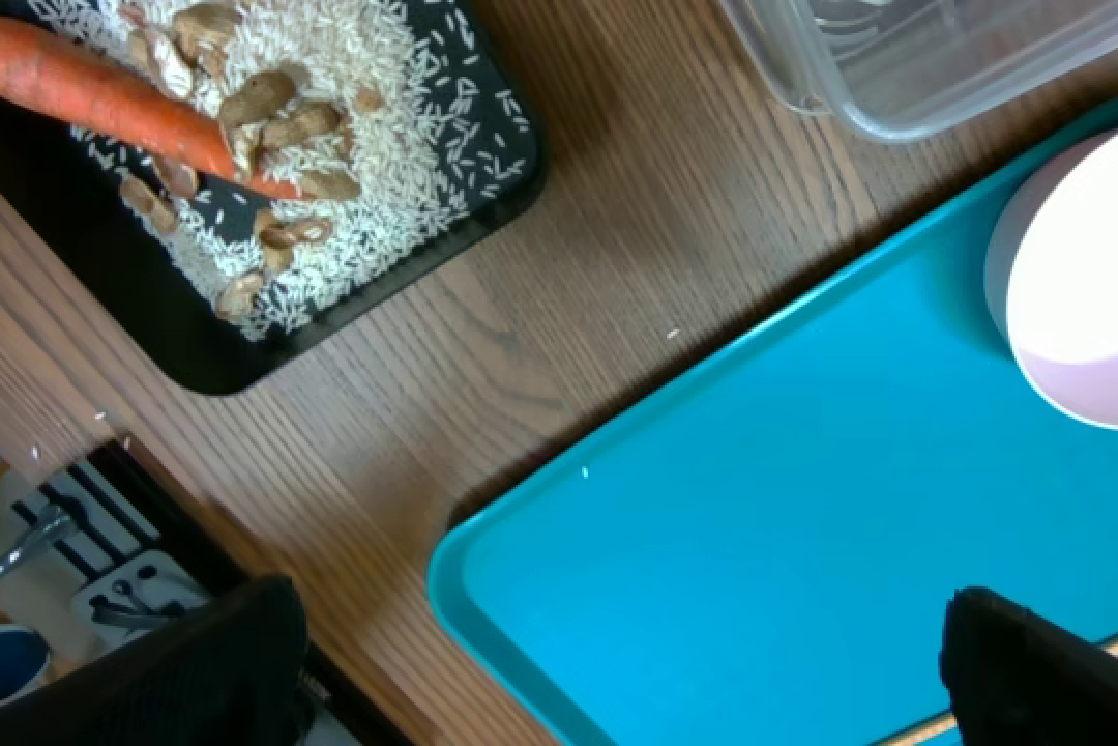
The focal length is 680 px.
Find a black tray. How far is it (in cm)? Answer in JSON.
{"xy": [23, 148], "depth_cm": 27.3}
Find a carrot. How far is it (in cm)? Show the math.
Pixel: (50, 75)
Edges: (117, 137), (143, 81)
Span in pixels = sqrt((143 - 117)**2 + (137 - 81)**2) = 62 px
Real span ~ 2.4 cm
Depth = focal length * real span / span in pixels = 680 * 2.4 / 62 = 26.3 cm
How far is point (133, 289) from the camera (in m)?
0.29
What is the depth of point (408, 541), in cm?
35.0
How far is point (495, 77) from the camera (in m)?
0.26
